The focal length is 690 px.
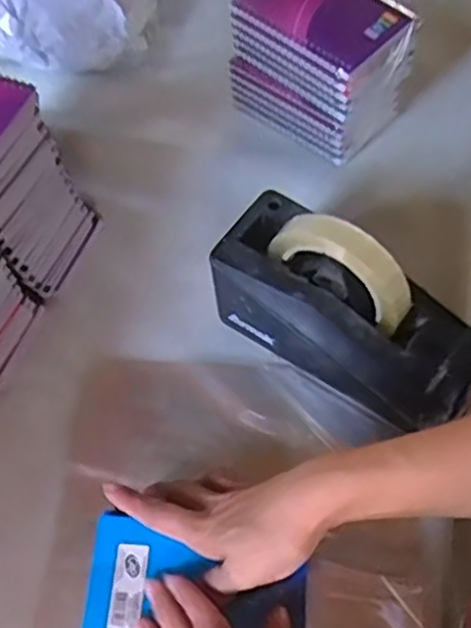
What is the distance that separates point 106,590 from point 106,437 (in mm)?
130

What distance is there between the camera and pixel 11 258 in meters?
0.53

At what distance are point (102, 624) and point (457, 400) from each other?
0.863 ft

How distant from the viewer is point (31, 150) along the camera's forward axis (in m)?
0.51

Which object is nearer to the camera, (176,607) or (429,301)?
(176,607)

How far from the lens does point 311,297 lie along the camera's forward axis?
0.46 meters

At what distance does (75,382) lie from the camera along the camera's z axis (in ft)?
1.76

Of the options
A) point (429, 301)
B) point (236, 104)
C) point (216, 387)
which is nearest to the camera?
point (429, 301)

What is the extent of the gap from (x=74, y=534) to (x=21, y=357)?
153mm

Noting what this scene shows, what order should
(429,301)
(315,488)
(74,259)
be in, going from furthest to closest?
(74,259), (429,301), (315,488)

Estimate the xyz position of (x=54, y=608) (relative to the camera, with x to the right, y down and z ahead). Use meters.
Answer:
(-0.122, 0.198, 0.451)

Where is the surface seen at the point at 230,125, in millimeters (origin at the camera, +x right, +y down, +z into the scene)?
(-4, -171, 640)

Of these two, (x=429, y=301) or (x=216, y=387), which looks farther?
(x=216, y=387)

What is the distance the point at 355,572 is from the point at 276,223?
25.0 cm

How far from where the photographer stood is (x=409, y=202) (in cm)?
62.0

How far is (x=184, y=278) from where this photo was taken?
571 mm

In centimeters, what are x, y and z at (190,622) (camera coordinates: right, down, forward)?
(-2.5, 17.1, 37.0)

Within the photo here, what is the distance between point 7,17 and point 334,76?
31.2cm

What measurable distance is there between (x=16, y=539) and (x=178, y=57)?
1.589 ft

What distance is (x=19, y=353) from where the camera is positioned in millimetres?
552

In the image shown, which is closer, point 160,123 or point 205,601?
point 205,601

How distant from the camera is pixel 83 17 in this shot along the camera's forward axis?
2.146ft

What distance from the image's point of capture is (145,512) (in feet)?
1.36
